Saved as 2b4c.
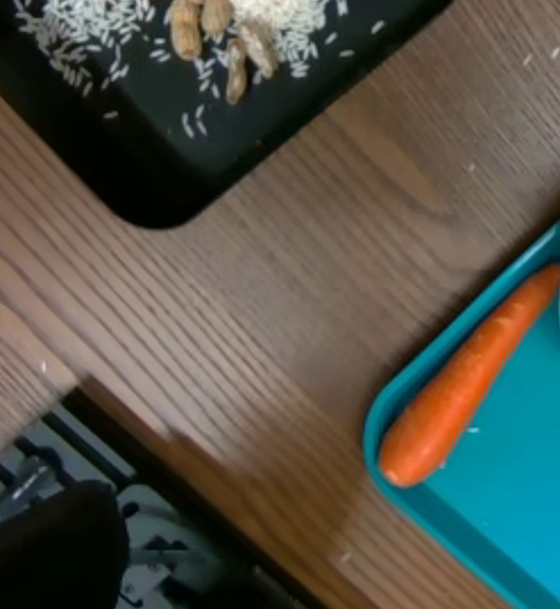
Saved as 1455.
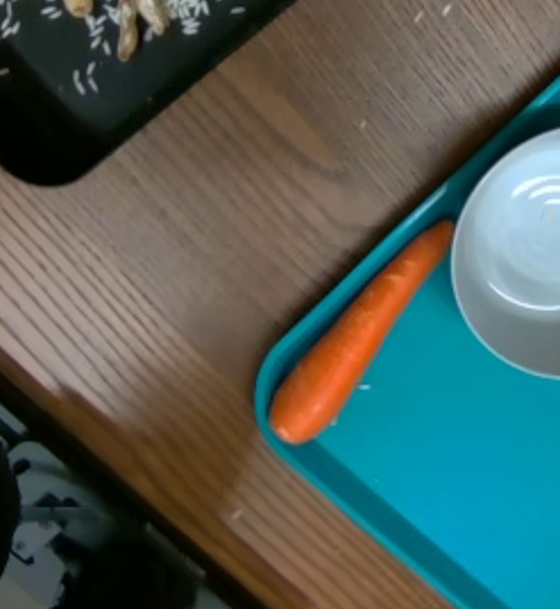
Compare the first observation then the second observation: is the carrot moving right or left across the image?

Left.

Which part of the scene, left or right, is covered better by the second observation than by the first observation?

Right.

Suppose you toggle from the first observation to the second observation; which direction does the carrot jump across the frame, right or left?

Left.

